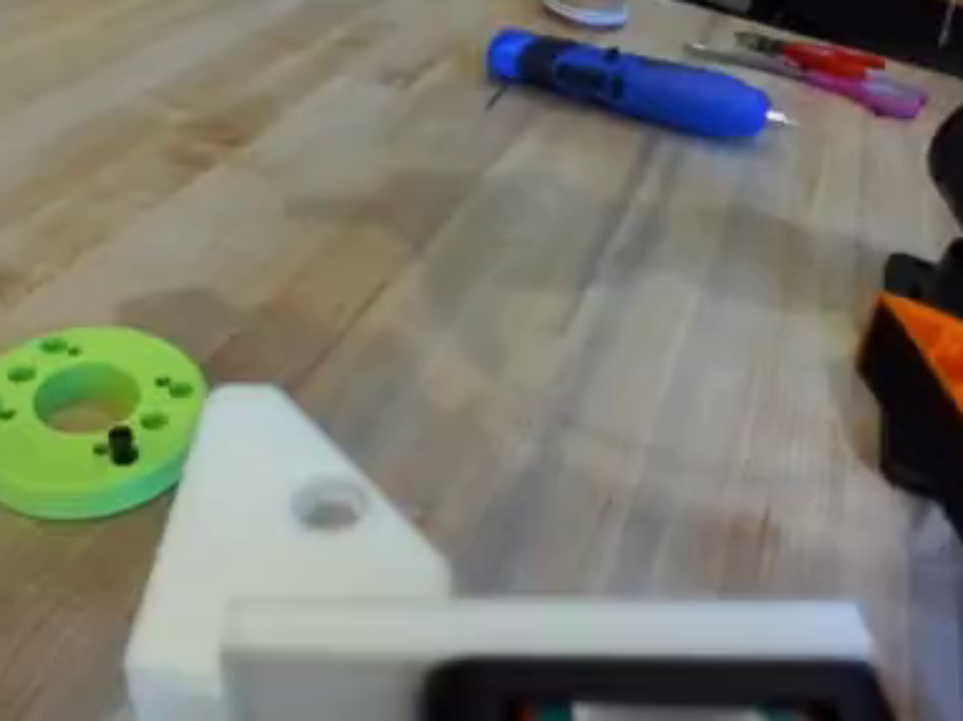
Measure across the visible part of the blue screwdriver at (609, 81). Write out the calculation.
Real span ≈ 23.6 cm
Opposite edges: (487, 54), (789, 122)
Apparent span = √((789 - 487)² + (122 - 54)²) = 310 px
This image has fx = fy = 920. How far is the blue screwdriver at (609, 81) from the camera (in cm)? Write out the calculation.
Depth = focal length × real span / apparent span = 920 × 23.6 / 310 = 70.0 cm
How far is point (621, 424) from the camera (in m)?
0.41
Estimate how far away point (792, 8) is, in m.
1.68
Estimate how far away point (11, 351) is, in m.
0.36
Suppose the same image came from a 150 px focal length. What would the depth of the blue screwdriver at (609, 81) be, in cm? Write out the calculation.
Depth = focal length × real span / apparent span = 150 × 23.6 / 310 = 11.4 cm
